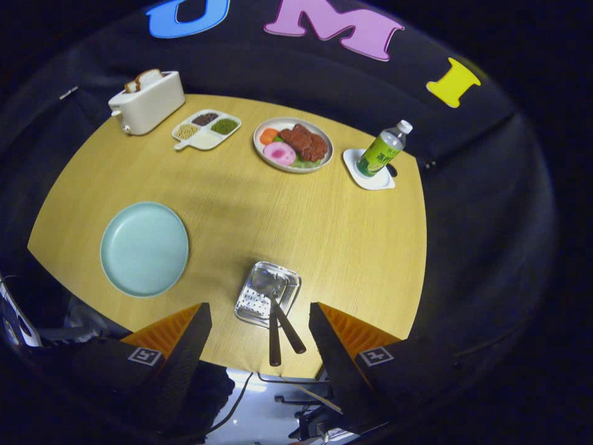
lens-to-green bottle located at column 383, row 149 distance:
37.1 cm
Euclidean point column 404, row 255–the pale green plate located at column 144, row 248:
56.5 cm
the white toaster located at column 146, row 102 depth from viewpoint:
32.7 cm
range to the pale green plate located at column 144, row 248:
30.6 cm
